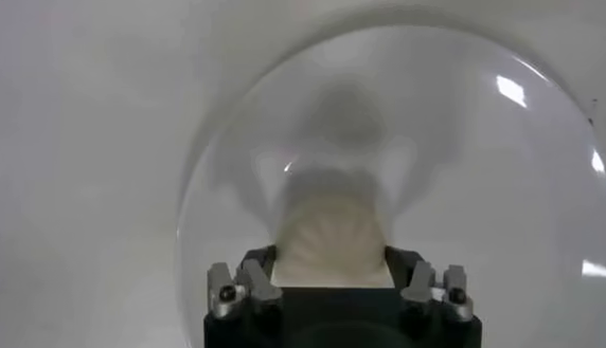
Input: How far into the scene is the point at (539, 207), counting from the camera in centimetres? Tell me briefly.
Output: 26 centimetres, roughly.
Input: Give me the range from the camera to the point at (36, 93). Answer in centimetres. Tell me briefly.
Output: Approximately 24 centimetres.
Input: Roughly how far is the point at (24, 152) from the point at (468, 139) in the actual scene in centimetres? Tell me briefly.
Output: I get 31 centimetres.
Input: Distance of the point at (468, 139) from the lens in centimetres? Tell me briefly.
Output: That's 25 centimetres.
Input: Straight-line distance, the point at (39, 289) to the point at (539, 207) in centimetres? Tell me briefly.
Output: The distance is about 37 centimetres.
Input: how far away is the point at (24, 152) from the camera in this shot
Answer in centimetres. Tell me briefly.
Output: 24 centimetres, roughly.
